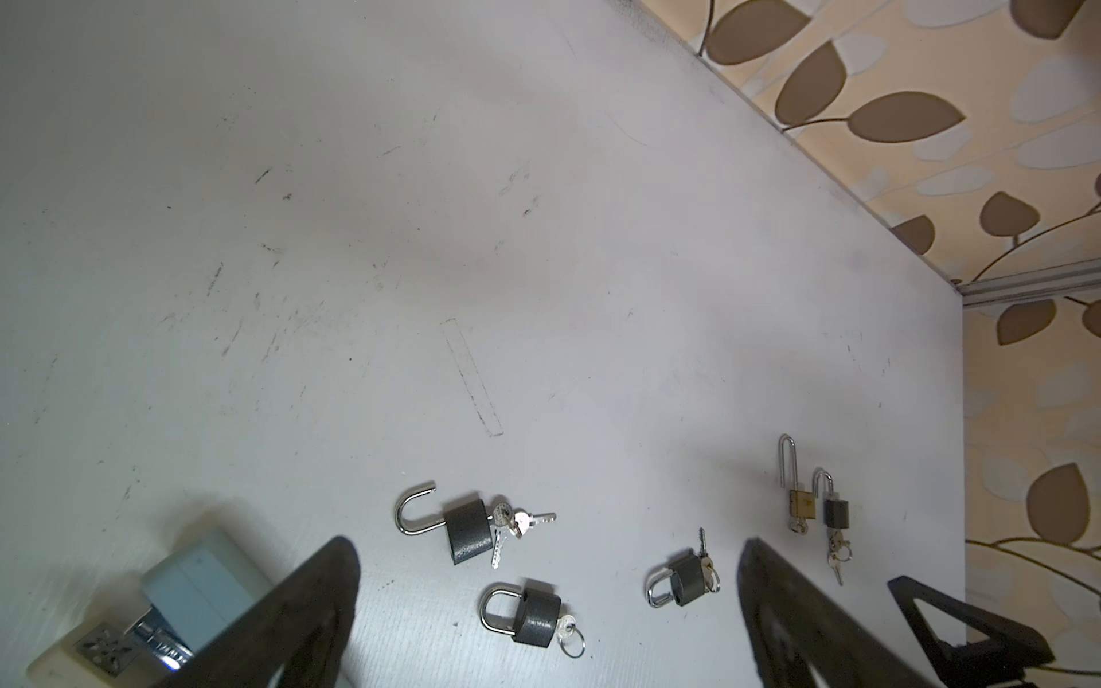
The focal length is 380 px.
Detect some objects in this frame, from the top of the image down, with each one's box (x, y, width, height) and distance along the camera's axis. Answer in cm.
- brass padlock: [779, 433, 37, 101]; 41.2 cm
- black padlock: [395, 482, 98, 83]; 26.2 cm
- silver key: [490, 502, 23, 67]; 28.3 cm
- silver key: [510, 509, 46, 30]; 29.0 cm
- light blue power adapter: [142, 529, 132, 140]; 18.3 cm
- black padlock: [669, 553, 38, 53]; 33.3 cm
- black padlock: [513, 588, 48, 59]; 27.3 cm

